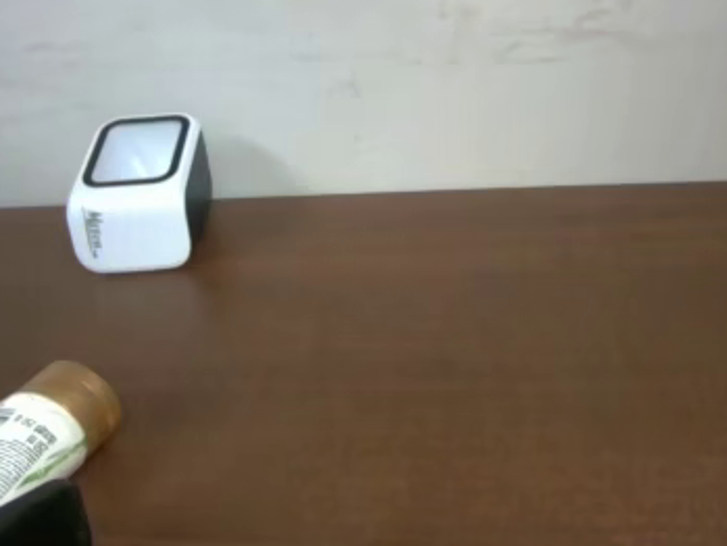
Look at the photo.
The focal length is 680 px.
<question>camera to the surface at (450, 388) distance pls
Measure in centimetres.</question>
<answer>about 37.9 centimetres</answer>
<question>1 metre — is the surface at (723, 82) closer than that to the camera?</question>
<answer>yes</answer>
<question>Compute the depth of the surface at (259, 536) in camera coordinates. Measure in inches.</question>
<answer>about 12.0 inches</answer>
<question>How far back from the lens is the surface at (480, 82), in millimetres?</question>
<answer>about 575 millimetres</answer>
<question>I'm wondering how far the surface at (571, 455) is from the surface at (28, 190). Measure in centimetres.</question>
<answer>about 57.6 centimetres</answer>
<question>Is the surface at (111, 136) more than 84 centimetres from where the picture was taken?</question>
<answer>no</answer>
